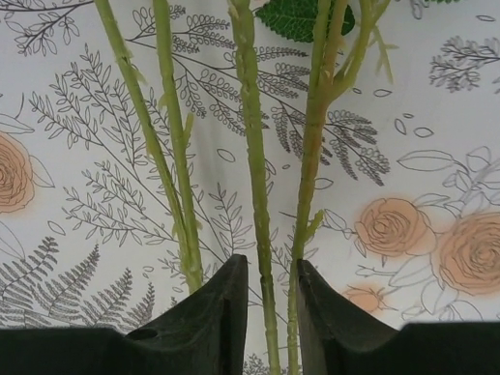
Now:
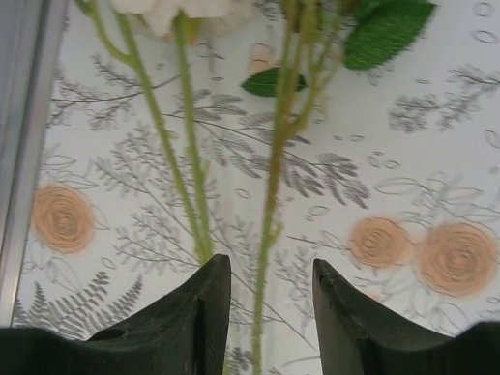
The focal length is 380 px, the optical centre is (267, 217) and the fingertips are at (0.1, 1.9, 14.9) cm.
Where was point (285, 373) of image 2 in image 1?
[266, 360]
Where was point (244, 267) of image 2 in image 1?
[224, 245]
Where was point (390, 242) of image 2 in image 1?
[406, 228]
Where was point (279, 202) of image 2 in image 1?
[271, 168]
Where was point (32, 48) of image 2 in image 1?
out of view
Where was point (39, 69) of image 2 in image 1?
out of view
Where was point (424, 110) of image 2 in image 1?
[479, 61]
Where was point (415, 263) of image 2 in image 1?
[433, 254]
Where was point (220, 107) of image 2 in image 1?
[198, 34]
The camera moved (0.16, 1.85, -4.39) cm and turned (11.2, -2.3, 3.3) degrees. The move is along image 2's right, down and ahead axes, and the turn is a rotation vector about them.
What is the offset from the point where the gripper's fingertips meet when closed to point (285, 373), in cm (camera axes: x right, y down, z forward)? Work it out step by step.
In image 1: (266, 360)
Lens distortion: small
Corrected for the turn = (266, 360) rotated by (-11.2, 2.3, -3.3) degrees = (293, 452)
Disparity in y = 452 − 373 = 79 px
Pixels from centre = 452 − 217 = 235 px
Depth = (focal length × move down − pixels from centre × move ahead) / disparity = (380 × 1.85 − 235 × (-4.39)) / 79 = (703 − (-1031.65)) / 79 = 1734.65 / 79 = 22.0 cm
Right of the camera = (x − centre x) × depth / focal length = (285 − 267) × 22.0 / 380 = 1.0 cm
Down from the camera = (y − centre y) × depth / focal length = (373 − 217) × 22.0 / 380 = 9.0 cm
Offset = (right, down, depth) − fingertips = (1.0, 9.0, 22.0) − (0.1, 1.9, 14.9) = (0.9, 7.1, 7.1) cm
Is that point where the fingertips would close? no
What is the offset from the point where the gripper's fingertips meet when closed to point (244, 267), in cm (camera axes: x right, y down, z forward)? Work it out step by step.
In image 1: (224, 245)
Lens distortion: small
Corrected for the turn = (224, 245) rotated by (-11.2, 2.3, -3.3) degrees = (242, 324)
Disparity in y = 324 − 267 = 57 px
Pixels from centre = 324 − 217 = 107 px
Depth = (focal length × move down − pixels from centre × move ahead) / disparity = (380 × 1.85 − 107 × (-4.39)) / 57 = (703 − (-469.73)) / 57 = 1172.73 / 57 = 20.6 cm
Right of the camera = (x − centre x) × depth / focal length = (244 − 267) × 20.6 / 380 = -1.2 cm
Down from the camera = (y − centre y) × depth / focal length = (267 − 217) × 20.6 / 380 = 2.7 cm
Offset = (right, down, depth) − fingertips = (-1.2, 2.7, 20.6) − (0.1, 1.9, 14.9) = (-1.3, 0.8, 5.7) cm
Is that point where the fingertips would close? no
